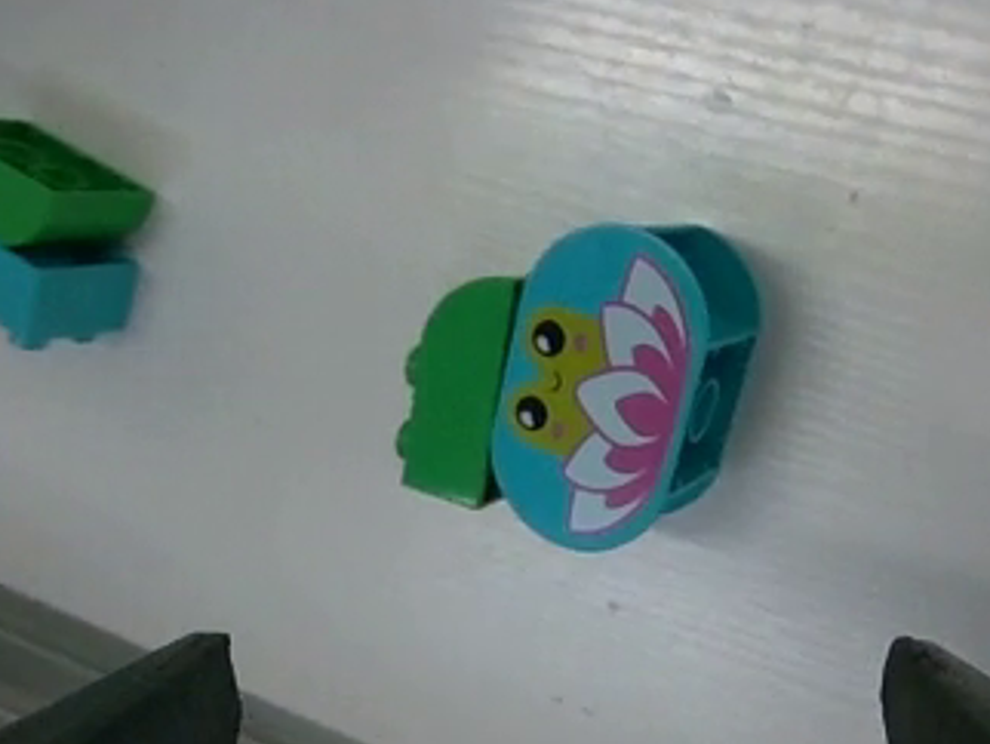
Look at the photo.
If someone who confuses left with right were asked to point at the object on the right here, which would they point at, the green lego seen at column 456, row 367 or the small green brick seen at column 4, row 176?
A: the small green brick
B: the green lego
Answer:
A
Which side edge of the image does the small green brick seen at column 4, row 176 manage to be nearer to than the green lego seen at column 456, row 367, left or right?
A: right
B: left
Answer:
B
